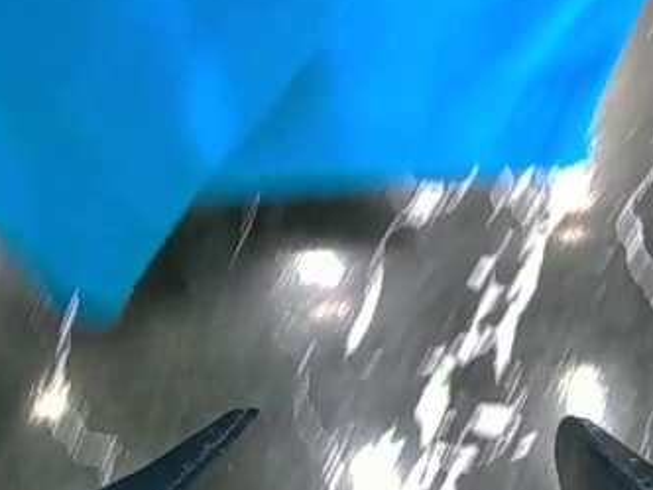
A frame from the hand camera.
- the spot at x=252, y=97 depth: 16.1 cm
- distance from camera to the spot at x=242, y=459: 13.4 cm
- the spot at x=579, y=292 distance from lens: 20.4 cm
